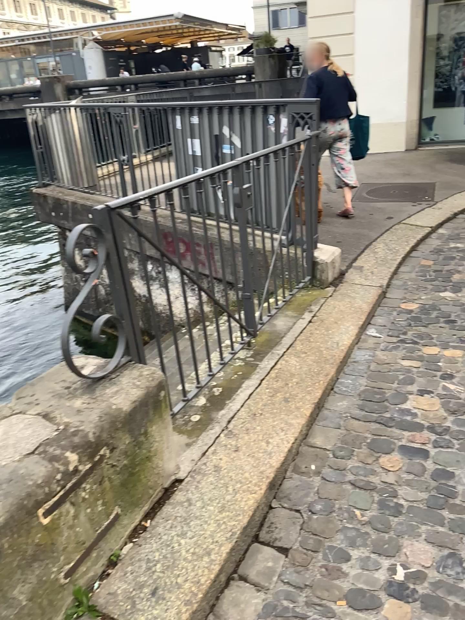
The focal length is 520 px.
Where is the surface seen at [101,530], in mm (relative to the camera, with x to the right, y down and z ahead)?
(-419, 734, 1669)

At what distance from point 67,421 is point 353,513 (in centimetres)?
105

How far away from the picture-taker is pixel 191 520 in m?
1.80

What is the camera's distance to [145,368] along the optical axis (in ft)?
6.27

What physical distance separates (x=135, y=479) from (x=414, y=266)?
9.55ft

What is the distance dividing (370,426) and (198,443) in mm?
760

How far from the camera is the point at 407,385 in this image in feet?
8.33

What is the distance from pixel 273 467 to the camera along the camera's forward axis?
2.02m

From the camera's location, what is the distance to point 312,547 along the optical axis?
5.72 feet

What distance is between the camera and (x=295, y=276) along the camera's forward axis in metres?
3.83

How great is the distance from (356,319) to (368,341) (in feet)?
0.71

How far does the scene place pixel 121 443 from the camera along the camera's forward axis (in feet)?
5.39

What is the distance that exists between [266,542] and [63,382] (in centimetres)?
90

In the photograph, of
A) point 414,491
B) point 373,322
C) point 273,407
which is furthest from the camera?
point 373,322

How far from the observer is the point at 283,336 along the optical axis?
2938 millimetres

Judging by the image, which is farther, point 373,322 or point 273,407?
point 373,322

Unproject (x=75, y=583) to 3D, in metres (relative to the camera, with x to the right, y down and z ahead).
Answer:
(-0.45, 0.81, 1.49)

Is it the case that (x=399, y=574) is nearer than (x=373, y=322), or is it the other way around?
(x=399, y=574)

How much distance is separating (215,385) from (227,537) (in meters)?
0.94

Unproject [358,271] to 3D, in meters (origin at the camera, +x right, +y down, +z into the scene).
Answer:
(0.95, -0.24, 3.85)

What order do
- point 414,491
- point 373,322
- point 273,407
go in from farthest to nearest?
point 373,322
point 273,407
point 414,491

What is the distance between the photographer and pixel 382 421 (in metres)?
2.30

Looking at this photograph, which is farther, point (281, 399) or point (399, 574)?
point (281, 399)
